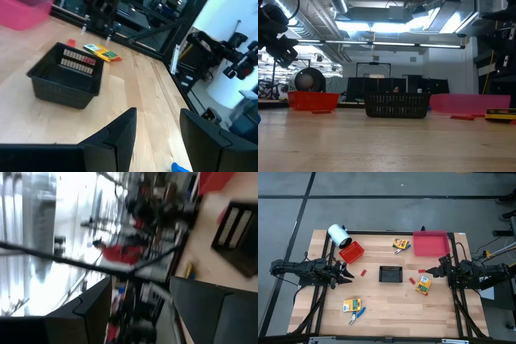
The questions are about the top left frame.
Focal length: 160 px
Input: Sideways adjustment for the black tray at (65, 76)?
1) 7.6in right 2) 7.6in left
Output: 2
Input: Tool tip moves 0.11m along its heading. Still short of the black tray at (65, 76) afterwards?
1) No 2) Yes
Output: 2
